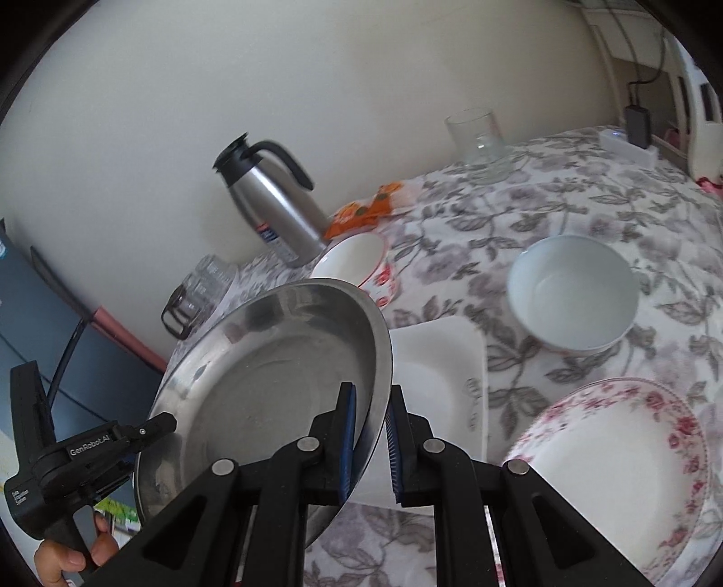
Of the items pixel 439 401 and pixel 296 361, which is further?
pixel 439 401

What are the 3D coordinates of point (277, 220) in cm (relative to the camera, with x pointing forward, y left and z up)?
(46.0, 16.0, 17.6)

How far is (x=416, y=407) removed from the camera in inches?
9.34

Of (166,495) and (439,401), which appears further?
(439,401)

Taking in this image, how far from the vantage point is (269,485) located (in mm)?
59

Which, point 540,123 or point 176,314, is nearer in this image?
point 540,123

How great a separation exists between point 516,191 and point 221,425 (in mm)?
448

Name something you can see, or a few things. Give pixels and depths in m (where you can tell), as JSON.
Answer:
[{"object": "rose-patterned plate", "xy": [624, 461]}, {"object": "white round bowl", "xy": [574, 294], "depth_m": 0.198}, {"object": "rose-edged bowl", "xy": [357, 262], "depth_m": 0.382}, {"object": "orange packet", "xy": [366, 210], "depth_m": 0.457}, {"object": "white square plate", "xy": [438, 375], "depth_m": 0.243}]

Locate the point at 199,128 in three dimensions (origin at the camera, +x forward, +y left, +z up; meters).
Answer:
(0.452, 0.396, 0.450)

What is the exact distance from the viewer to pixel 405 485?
0.066 meters

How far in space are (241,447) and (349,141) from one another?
570 millimetres

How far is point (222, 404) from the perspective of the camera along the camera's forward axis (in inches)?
7.78

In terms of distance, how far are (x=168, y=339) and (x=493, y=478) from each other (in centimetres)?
155.4

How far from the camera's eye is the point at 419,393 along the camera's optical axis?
0.243m

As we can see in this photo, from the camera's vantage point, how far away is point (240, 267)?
0.764m

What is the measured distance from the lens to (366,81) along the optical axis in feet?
1.279

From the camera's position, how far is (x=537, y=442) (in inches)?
6.13

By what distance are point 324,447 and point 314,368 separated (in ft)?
0.334
